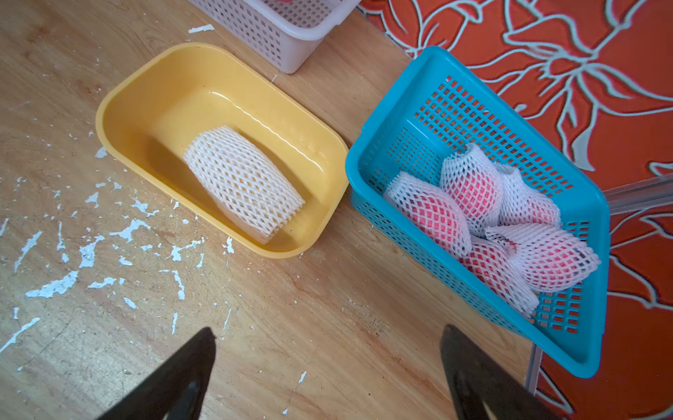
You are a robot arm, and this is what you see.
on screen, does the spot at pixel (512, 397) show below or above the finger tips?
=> Below
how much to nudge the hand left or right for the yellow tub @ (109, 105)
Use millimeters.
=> 214 millimeters left
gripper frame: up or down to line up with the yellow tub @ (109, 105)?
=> Up
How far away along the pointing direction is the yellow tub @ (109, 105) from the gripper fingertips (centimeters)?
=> About 17.7 centimeters
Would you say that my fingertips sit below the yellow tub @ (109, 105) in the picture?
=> Yes
